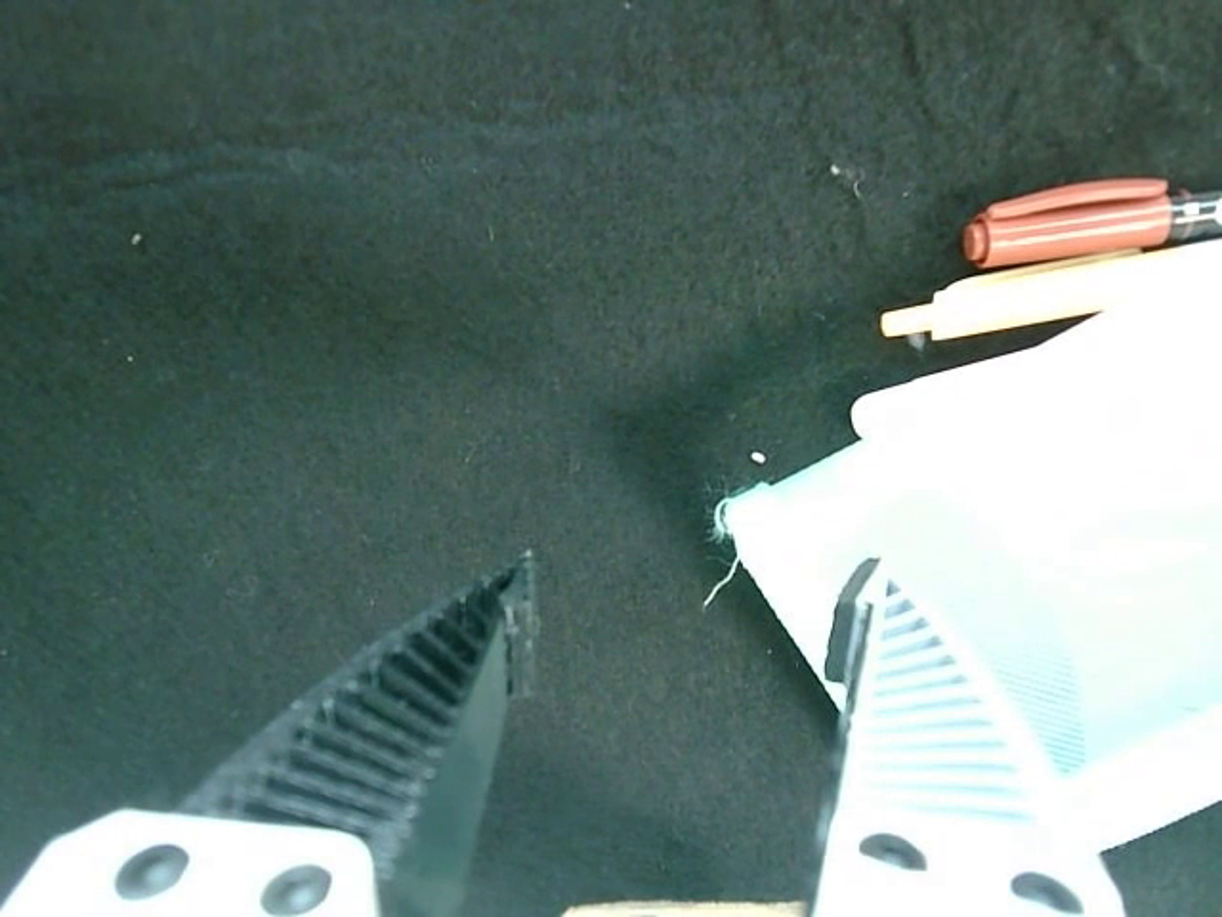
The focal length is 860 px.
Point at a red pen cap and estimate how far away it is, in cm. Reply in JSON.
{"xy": [1110, 214], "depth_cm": 18.7}
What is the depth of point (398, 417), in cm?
21.2
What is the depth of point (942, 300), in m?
0.191
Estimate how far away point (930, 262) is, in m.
0.199
